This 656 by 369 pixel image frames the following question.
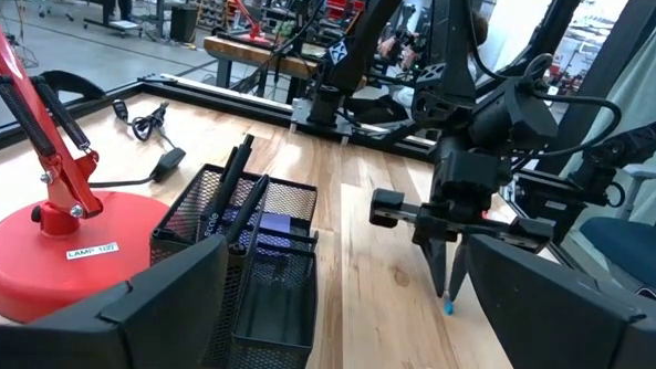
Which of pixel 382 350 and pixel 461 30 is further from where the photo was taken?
pixel 461 30

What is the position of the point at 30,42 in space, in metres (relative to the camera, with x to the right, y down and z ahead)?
(-2.616, -1.249, 3.095)

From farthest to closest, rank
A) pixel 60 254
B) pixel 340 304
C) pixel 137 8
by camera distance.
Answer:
1. pixel 137 8
2. pixel 340 304
3. pixel 60 254

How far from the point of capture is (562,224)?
0.794 metres

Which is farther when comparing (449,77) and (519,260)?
(449,77)

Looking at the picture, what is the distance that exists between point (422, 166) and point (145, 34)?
477.6cm

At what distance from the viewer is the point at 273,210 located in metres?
0.411

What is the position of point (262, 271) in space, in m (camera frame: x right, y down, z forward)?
(-0.060, 0.079, 0.324)

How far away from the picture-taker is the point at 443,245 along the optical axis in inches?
15.11

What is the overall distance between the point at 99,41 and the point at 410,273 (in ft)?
14.761

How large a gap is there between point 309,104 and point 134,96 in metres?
0.346

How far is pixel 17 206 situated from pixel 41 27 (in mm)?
4602

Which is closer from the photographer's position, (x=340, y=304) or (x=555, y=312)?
(x=555, y=312)

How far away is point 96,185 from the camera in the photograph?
0.390 meters

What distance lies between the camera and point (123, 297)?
0.065 m

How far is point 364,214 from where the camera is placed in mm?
485

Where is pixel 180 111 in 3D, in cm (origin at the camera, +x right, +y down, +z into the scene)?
(-27.7, -13.8, 67.0)

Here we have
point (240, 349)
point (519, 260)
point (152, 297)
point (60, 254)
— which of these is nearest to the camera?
point (152, 297)

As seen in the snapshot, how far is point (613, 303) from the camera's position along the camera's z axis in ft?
0.215

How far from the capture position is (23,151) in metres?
0.415

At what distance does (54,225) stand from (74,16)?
559.8 centimetres

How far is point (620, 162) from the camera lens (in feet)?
2.443

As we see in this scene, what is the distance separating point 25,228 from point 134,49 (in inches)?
168.32
